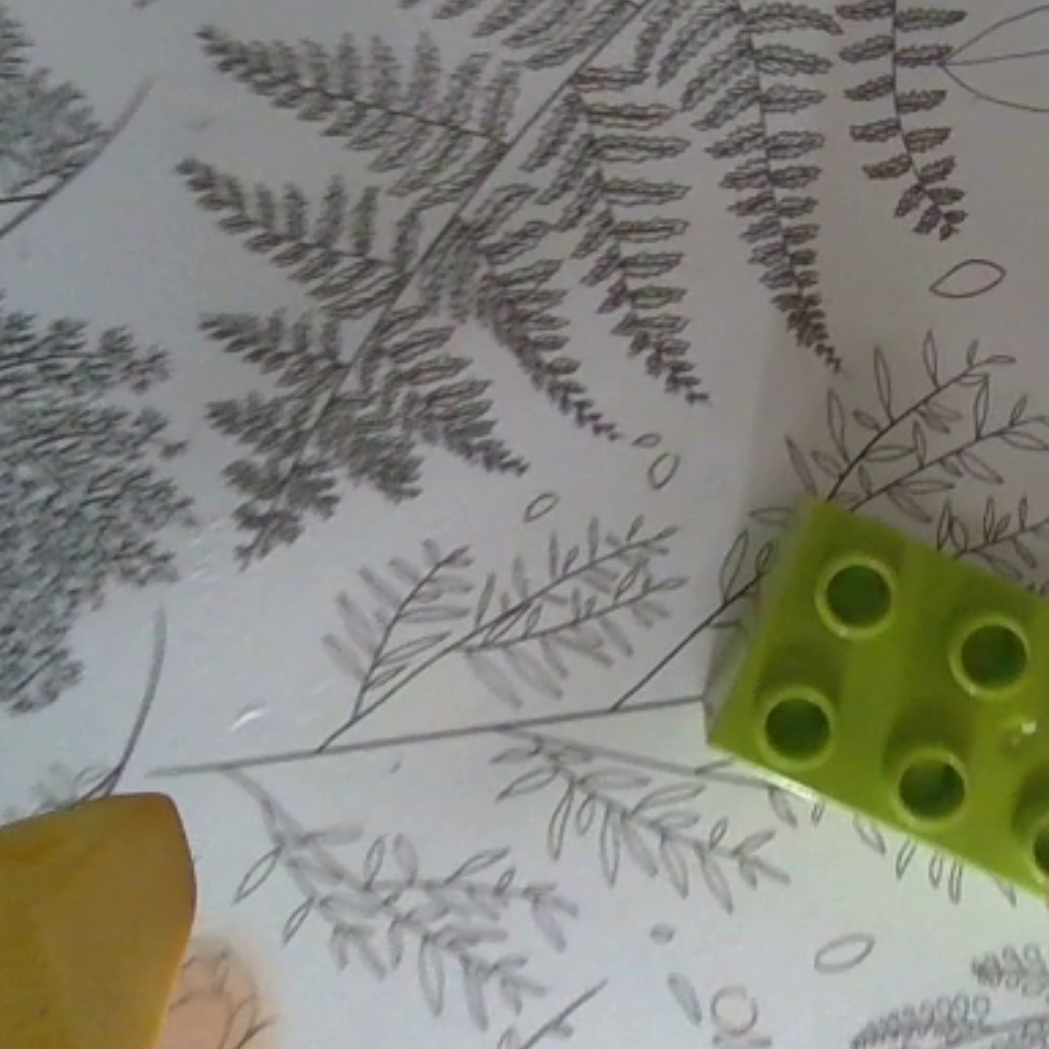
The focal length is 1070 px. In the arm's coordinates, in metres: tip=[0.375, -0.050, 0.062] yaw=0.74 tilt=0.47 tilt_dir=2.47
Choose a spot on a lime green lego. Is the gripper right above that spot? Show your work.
Lime green lego: at (1006, 728)
Where the gripper would land: (649, 718)
Gap right in the picture ≈ 0.042 m
Gap up in the picture ≈ 0.004 m
Picture right, in the arm's axes = (cos(yaw), sin(yaw)) = (cos(0.74), sin(0.74)) = (0.738, 0.674)
Picture up, in the arm's axes = (-sin(yaw), cos(yaw)) = (-0.674, 0.738)
Move = gap right × picture right + gap up × picture up = 0.042 × (0.738, 0.674) + 0.004 × (-0.674, 0.738) = (0.028, 0.031) m
Target = tip + move = (0.375, -0.050) + (0.028, 0.031) = (0.403, -0.019) m
Distance to move = √(0.028² + 0.031²) = 0.042 m
Lined up (within 0.02 m)? 0.042 ≥ 0.02, so no
